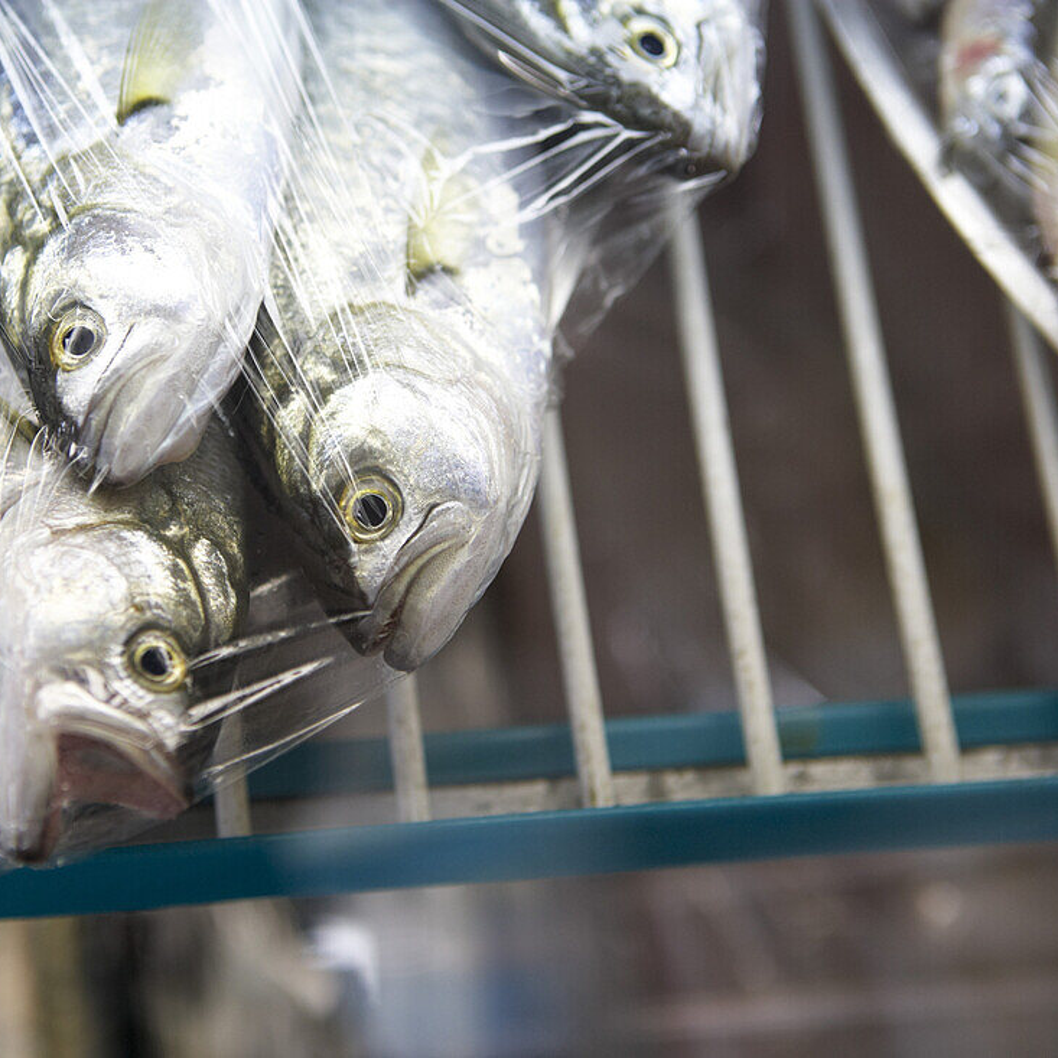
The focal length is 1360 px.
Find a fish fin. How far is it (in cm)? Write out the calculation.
Pixel: (440, 220)
Edges: (430, 273), (446, 159)
Apparent size = √((446 − 430)² + (273 − 159)²) = 115 px
Physical size ≈ 3.0 cm
Depth = focal length × physical size / apparent size = 1360 × 3.0 / 115 = 35.5 cm
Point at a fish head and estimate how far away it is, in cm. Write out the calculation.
Pixel: (412, 501)
Edges: (399, 666), (425, 332)
Apparent size = √((425 − 399)² + (666 − 332)²) = 335 px
Physical size ≈ 7.6 cm
Depth = focal length × physical size / apparent size = 1360 × 7.6 / 335 = 30.9 cm
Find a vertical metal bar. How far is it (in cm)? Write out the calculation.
Pixel: (723, 505)
Edges: (680, 220), (771, 791)
Apparent size = √((771 − 680)² + (791 − 220)²) = 578 px
Physical size ≈ 18.2 cm
Depth = focal length × physical size / apparent size = 1360 × 18.2 / 578 = 42.8 cm
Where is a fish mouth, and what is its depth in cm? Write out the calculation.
Pixel: (101, 768)
Edges: (15, 836), (166, 739)
Apparent size = √((166 − 15)² + (836 − 739)²) = 179 px
Physical size ≈ 3.8 cm
Depth = focal length × physical size / apparent size = 1360 × 3.8 / 179 = 28.9 cm
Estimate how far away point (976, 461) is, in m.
0.599
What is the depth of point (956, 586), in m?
0.597
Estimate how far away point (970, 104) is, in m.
0.423
